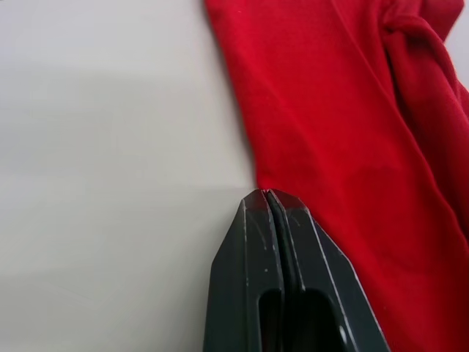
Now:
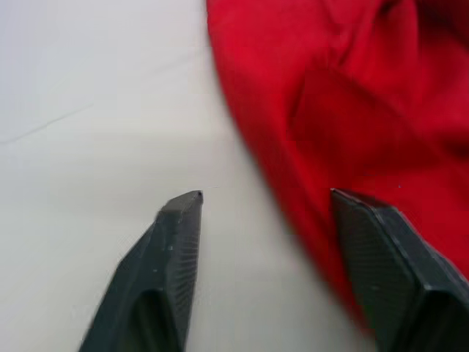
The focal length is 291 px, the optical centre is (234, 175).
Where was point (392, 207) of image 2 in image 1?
on the gripper
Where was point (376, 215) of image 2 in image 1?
on the gripper
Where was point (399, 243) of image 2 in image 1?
on the gripper
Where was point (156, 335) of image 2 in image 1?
on the gripper
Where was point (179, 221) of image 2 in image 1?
on the gripper
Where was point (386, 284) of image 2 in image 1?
on the gripper
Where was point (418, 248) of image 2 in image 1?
on the gripper
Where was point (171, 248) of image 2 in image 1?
on the gripper
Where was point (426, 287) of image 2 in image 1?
on the gripper
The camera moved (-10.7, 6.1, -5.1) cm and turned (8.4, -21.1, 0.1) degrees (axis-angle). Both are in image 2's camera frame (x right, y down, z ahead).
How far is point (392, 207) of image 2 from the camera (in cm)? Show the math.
Same point in image 1: it moves with the camera, so can't triangulate
Depth by eye ~ 7.1 cm
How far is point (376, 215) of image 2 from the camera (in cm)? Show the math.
Same point in image 1: it moves with the camera, so can't triangulate
Depth by eye ~ 6.9 cm
